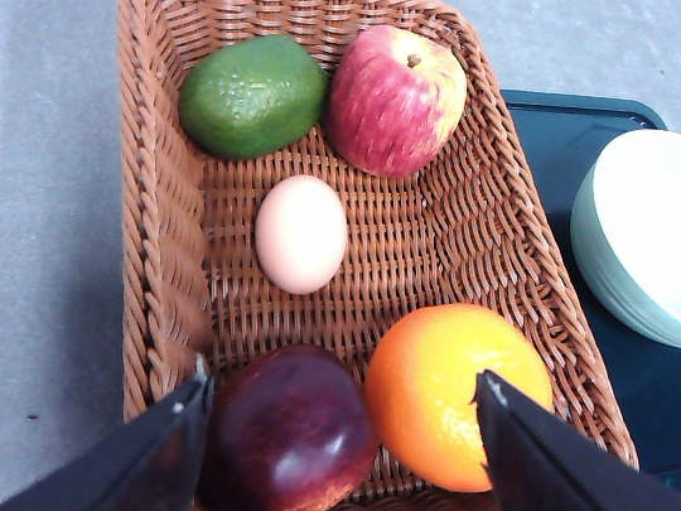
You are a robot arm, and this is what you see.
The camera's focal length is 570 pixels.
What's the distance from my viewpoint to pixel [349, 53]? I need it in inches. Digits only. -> 11.4
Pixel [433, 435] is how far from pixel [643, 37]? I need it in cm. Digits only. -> 45.8
